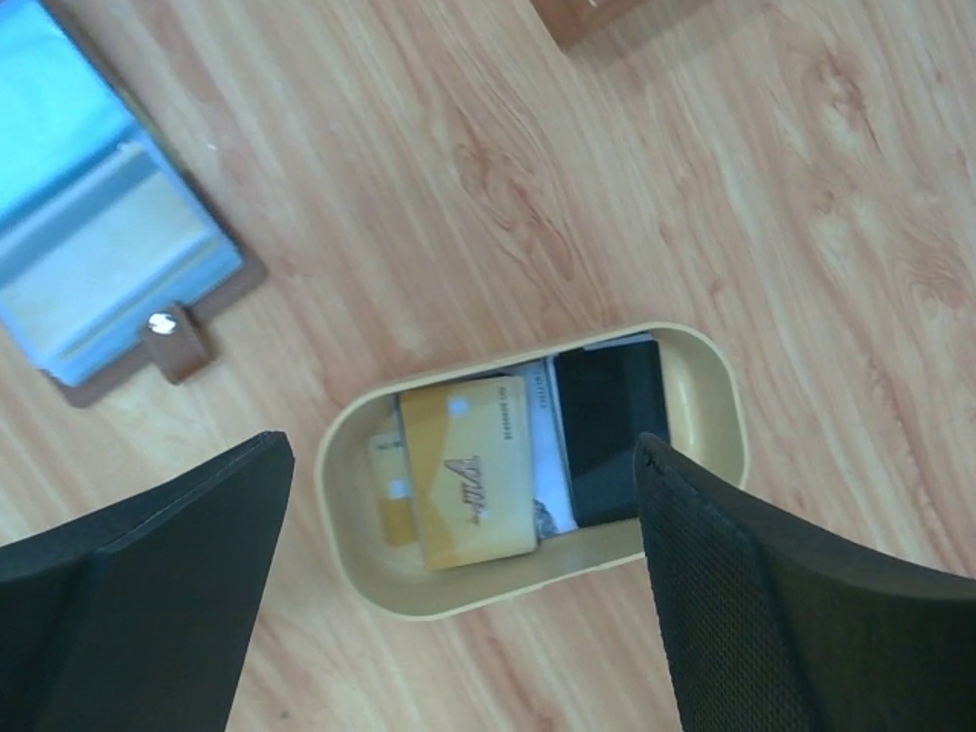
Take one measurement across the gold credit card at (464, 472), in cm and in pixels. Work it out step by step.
True size ~ 5.6 cm
Opposite edges: (412, 481), (529, 463)
Size in pixels = sqrt((529 - 412)**2 + (481 - 463)**2) = 118 px
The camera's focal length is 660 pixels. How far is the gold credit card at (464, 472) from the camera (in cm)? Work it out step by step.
Distance from the camera = focal length * true size / size in pixels = 660 * 5.6 / 118 = 31.3 cm
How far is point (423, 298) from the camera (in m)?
0.31
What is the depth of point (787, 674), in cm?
7.3
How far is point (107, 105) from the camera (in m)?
0.28
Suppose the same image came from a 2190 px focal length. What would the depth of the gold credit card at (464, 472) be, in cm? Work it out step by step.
Distance from the camera = focal length * true size / size in pixels = 2190 * 5.6 / 118 = 103.9 cm
